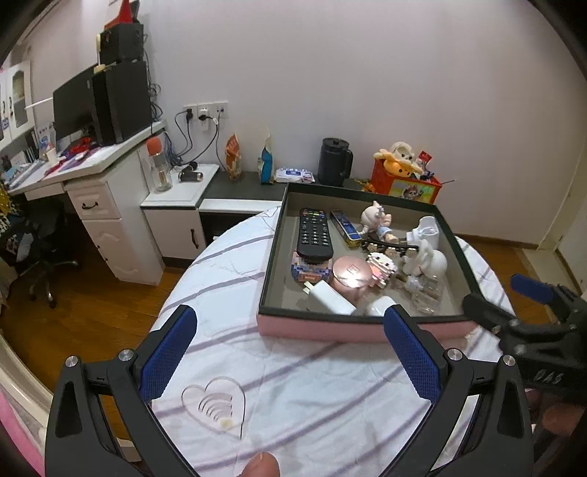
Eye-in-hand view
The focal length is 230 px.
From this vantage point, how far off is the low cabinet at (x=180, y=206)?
The low cabinet at (x=180, y=206) sits about 88.5 cm away.
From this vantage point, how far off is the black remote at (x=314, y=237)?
The black remote at (x=314, y=237) sits about 29.6 cm away.
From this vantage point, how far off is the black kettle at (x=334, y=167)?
The black kettle at (x=334, y=167) sits about 101.6 cm away.
